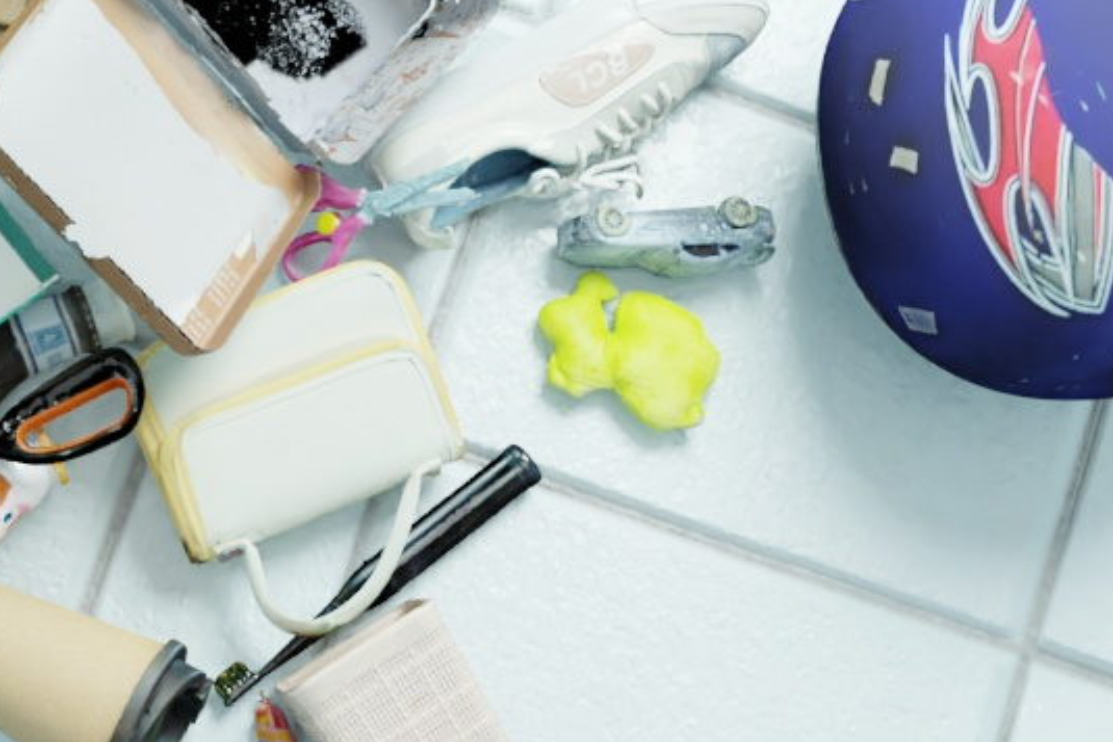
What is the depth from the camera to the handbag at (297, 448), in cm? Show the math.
Edges: (247, 308), (373, 597)
True span parallel to the image plane: about 16.7 cm
Apparent span = sqrt((373 - 247)^2 + (597 - 308)^2) = 315 px
Focal length: about 1910 px
Distance from the camera = focal length * true span / apparent span = 1910 * 16.7 / 315 = 101.3 cm
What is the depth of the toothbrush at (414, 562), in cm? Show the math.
Edges: (220, 704), (531, 457)
True span parallel to the image plane: about 21.5 cm
Apparent span = sqrt((531 - 220)^2 + (704 - 457)^2) = 397 px
Distance from the camera = focal length * true span / apparent span = 1910 * 21.5 / 397 = 103.4 cm
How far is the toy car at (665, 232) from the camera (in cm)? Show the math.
Edges: (555, 247), (776, 232)
True span parallel to the image plane: about 12.2 cm
Apparent span = sqrt((776 - 555)^2 + (247 - 232)^2) = 222 px
Distance from the camera = focal length * true span / apparent span = 1910 * 12.2 / 222 = 105.0 cm
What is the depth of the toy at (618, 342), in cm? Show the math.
Edges: (538, 315), (712, 385)
True span parallel to the image plane: about 10.4 cm
Apparent span = sqrt((712 - 538)^2 + (385 - 315)^2) = 188 px
Distance from the camera = focal length * true span / apparent span = 1910 * 10.4 / 188 = 105.7 cm
